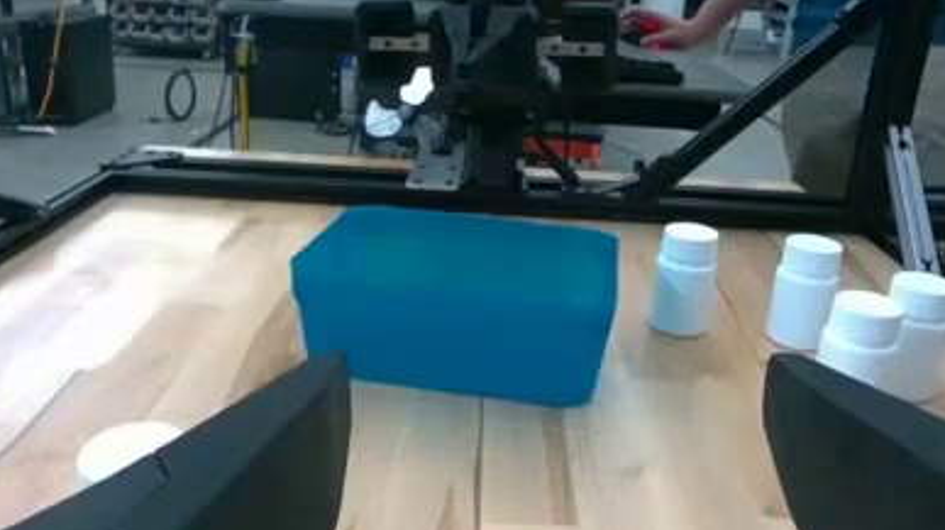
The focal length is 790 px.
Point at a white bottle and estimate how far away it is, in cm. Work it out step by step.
Location: (687, 257)
Edges: (679, 336), (694, 225)
Span in pixels = sqrt((694 - 679)**2 + (336 - 225)**2) = 112 px
Actual span ~ 8.2 cm
Depth = focal length * actual span / span in pixels = 790 * 8.2 / 112 = 57.8 cm
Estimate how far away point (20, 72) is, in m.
3.44
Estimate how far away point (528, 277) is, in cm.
48.9
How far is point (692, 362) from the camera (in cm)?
53.3
